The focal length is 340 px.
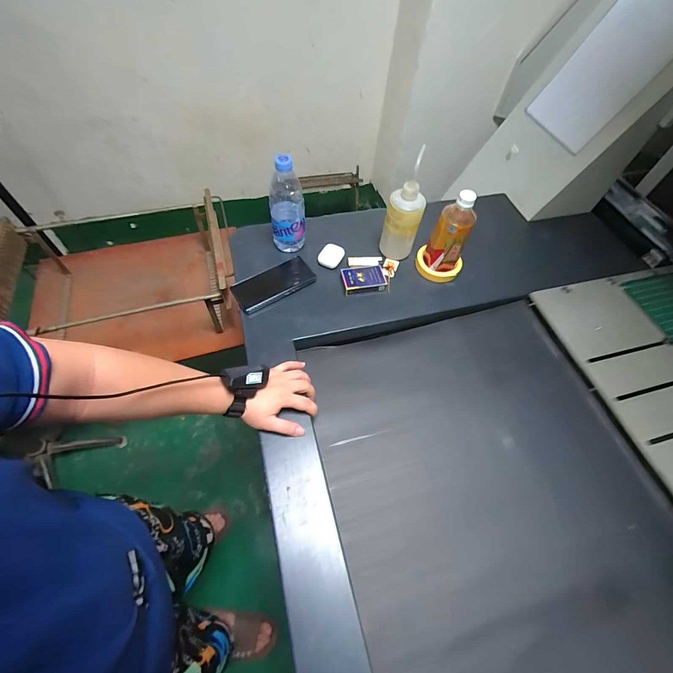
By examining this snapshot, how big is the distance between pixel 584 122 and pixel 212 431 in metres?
1.49

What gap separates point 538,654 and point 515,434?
0.945ft

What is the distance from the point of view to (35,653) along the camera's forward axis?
22.1cm

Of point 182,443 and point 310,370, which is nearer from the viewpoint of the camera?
point 310,370

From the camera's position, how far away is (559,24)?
1144 mm

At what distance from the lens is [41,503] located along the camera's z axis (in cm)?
26.7

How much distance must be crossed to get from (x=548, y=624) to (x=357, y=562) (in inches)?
10.52

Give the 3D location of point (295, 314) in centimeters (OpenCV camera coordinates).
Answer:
(-8.4, -4.5, 68.9)

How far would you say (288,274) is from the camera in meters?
0.72

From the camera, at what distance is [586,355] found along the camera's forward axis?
0.64 m

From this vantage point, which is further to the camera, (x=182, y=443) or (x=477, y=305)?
(x=182, y=443)

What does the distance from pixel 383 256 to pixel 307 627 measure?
66.2 cm

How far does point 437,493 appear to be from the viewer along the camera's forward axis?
53.8cm

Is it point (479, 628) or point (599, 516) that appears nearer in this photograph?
point (479, 628)

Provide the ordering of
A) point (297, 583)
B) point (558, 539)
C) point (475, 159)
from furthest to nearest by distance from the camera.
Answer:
point (475, 159) > point (558, 539) > point (297, 583)

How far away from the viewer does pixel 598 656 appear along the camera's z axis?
17.37 inches

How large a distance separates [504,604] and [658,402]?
44.1 centimetres

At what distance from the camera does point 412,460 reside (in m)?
0.56

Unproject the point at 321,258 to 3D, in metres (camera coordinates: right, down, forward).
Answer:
(-0.032, -0.172, 0.740)

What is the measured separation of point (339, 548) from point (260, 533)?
0.87 meters

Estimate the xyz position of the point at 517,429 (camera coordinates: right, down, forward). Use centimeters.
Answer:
(31.4, 16.1, 58.7)

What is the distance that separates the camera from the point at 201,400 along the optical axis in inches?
18.35

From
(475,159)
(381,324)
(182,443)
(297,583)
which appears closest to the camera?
(297,583)
